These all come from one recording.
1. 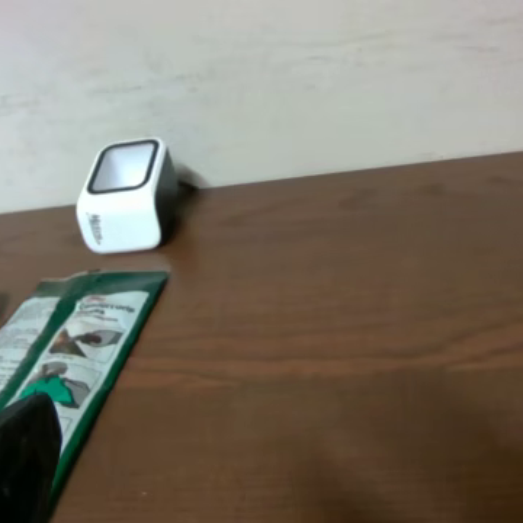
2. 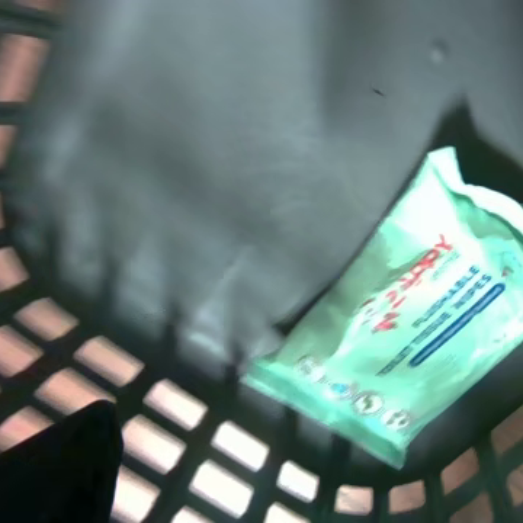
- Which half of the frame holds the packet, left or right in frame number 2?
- right
